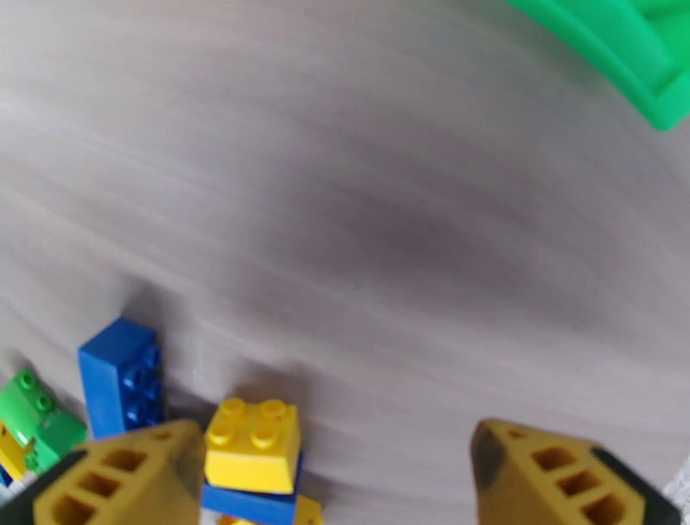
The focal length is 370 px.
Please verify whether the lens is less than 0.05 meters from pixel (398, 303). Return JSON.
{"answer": false}
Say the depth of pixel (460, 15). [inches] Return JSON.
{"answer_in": 3.8}
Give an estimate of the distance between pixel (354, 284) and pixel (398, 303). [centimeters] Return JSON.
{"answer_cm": 1.7}
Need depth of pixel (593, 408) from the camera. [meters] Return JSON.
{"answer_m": 0.138}
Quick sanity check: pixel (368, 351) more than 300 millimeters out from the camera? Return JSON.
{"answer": false}
